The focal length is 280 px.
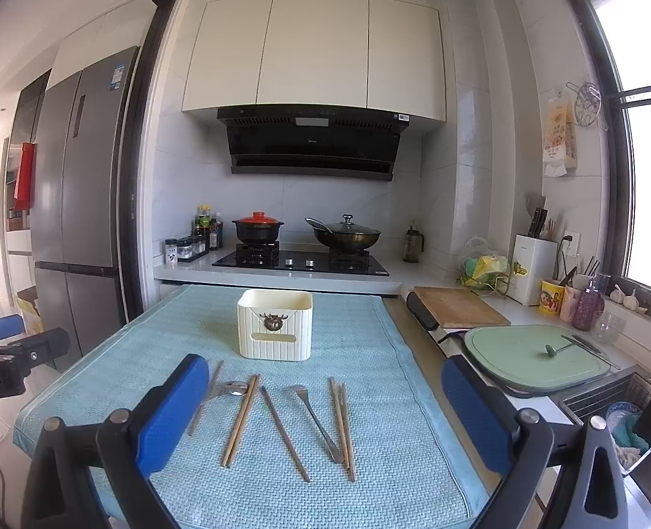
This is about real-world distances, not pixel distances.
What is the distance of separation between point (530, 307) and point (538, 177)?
0.536m

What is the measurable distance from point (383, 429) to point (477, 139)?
1.178 meters

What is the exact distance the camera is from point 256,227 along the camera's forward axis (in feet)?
4.114

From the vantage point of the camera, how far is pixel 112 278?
98.7 centimetres

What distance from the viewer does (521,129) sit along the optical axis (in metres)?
0.844

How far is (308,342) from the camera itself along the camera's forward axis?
60.0cm

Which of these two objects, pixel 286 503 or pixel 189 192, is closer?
pixel 286 503

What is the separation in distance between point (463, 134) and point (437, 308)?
79.1cm

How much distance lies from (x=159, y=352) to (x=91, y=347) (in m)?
1.020

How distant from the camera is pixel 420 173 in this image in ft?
4.980

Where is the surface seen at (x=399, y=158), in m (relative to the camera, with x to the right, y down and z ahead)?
(0.423, -0.614, 1.510)

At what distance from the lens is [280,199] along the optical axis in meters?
1.563

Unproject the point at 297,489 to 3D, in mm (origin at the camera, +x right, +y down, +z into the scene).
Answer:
(-35, 286, 274)

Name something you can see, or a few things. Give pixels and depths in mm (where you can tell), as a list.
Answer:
- green cutting board (536,359): 453 mm
- wooden board (460,305): 770 mm
- sink (622,414)

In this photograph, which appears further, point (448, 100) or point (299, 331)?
point (448, 100)

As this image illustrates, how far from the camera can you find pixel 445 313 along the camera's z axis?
0.698 meters

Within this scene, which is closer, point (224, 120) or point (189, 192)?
point (224, 120)

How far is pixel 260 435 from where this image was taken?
0.370m
